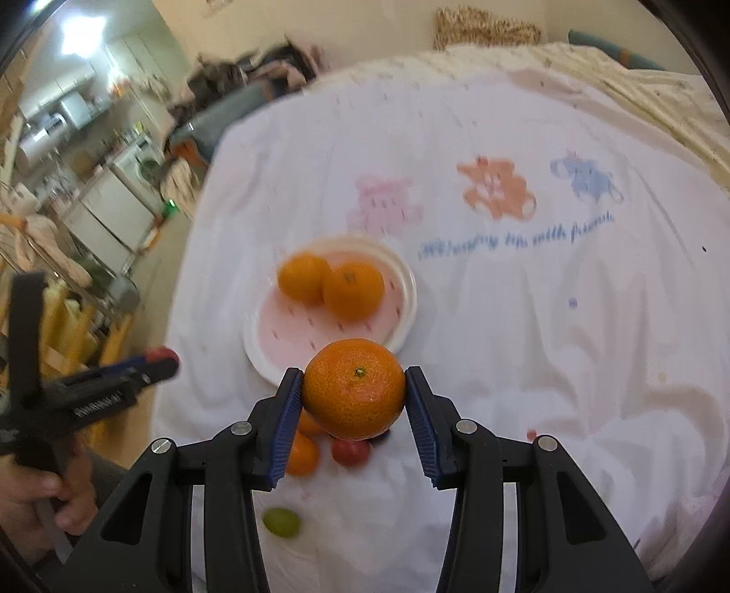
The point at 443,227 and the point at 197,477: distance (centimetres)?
33.5 cm

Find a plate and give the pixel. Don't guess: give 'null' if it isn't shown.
406,296

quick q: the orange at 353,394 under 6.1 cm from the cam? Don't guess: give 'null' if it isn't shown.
no

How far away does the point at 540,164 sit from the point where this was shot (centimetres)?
32.2 cm

